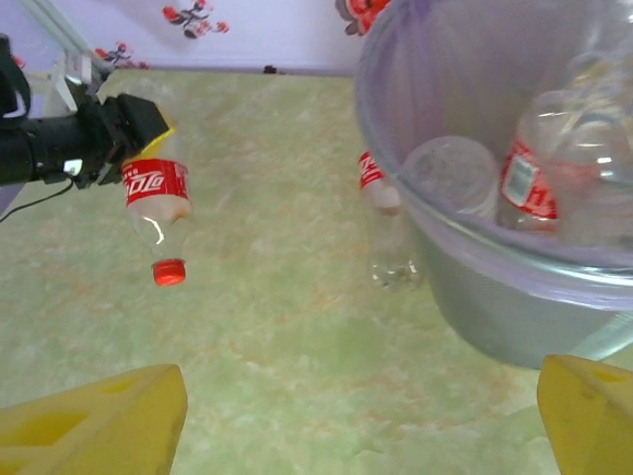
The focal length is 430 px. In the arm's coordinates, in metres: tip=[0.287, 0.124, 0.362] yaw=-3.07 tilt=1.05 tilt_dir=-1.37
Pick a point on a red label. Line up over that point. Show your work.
Red label: pixel (147, 178)
Where the gripper would land: (448, 470)
Offset right in the picture ≈ -0.259 m
Offset up in the picture ≈ 0.254 m
Picture right, in the arm's axes = (cos(yaw), sin(yaw)) = (cos(-3.07), sin(-3.07)) = (-0.997, -0.072)
Picture up, in the arm's axes = (-sin(yaw), cos(yaw)) = (0.072, -0.997)
Move = offset right × picture right + offset up × picture up = -0.259 × (-0.997, -0.072) + 0.254 × (0.072, -0.997) = (0.277, -0.235) m
Target = tip + move = (0.287, 0.124) + (0.277, -0.235) = (0.564, -0.111) m
Distance to move = √(0.277² + (-0.235)²) = 0.363 m
Lined up already (within 0.02 m)? 0.363 ≥ 0.02, so no
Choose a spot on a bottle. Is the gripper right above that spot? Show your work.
Bottle: pixel (391, 261)
Where the gripper would land: (448, 470)
Offset right in the picture ≈ -0.035 m
Offset up in the picture ≈ 0.209 m
Picture right, in the arm's axes = (cos(yaw), sin(yaw)) = (cos(-3.07), sin(-3.07)) = (-0.997, -0.072)
Picture up, in the arm's axes = (-sin(yaw), cos(yaw)) = (0.072, -0.997)
Move = offset right × picture right + offset up × picture up = -0.035 × (-0.997, -0.072) + 0.209 × (0.072, -0.997) = (0.050, -0.206) m
Target = tip + move = (0.287, 0.124) + (0.050, -0.206) = (0.337, -0.082) m
Distance to move = √(0.050² + (-0.206)²) = 0.212 m
Lined up (within 0.02 m)? 0.212 ≥ 0.02, so no
